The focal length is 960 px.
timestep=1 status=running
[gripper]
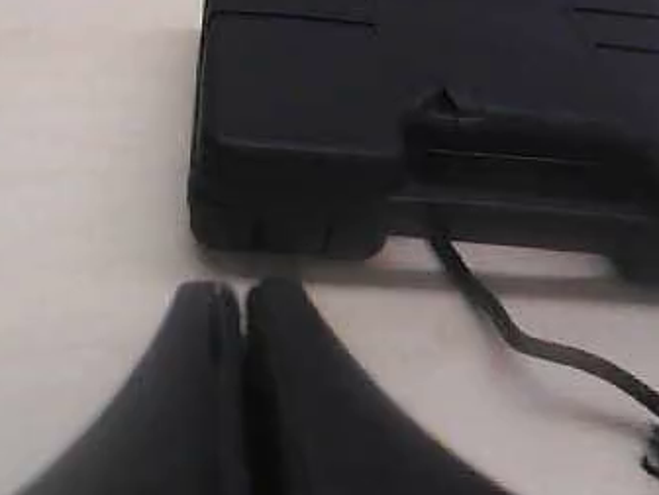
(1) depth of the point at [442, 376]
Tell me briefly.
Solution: Around 37.4 cm.
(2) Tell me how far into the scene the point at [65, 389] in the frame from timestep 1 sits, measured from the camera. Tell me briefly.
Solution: Depth: 34.2 cm.
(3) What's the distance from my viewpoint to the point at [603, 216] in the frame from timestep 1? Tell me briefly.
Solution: About 37.9 cm.
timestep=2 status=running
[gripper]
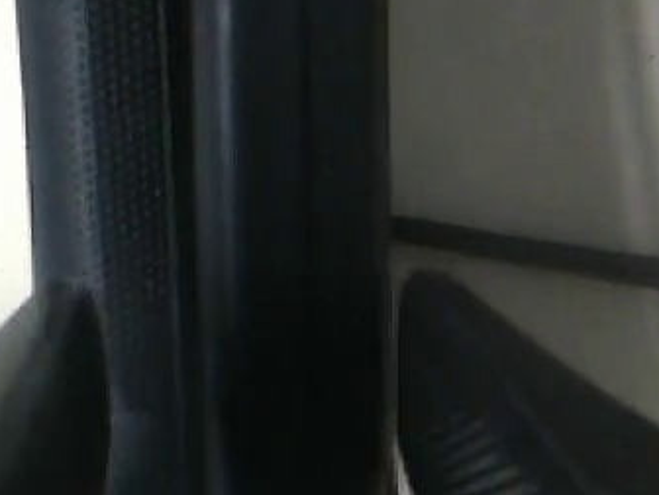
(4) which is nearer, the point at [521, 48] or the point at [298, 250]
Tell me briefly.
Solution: Should be the point at [298, 250].
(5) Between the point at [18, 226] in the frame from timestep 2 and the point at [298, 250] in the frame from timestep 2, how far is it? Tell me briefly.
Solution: Roughly 31.4 cm.
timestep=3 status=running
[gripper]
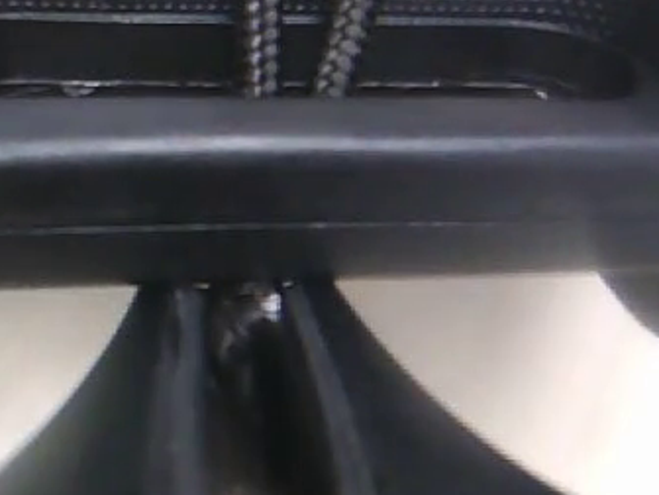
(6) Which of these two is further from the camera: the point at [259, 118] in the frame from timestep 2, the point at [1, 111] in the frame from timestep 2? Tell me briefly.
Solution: The point at [1, 111] in the frame from timestep 2 is farther.
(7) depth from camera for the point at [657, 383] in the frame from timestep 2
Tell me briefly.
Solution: It's about 25.3 cm away.
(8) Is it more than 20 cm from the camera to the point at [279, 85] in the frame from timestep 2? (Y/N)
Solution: N.
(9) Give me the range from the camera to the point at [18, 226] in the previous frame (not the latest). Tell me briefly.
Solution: Somewhere near 39.3 cm.
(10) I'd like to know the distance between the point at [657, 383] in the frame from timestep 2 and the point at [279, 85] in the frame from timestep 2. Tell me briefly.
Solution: 18.0 cm or so.
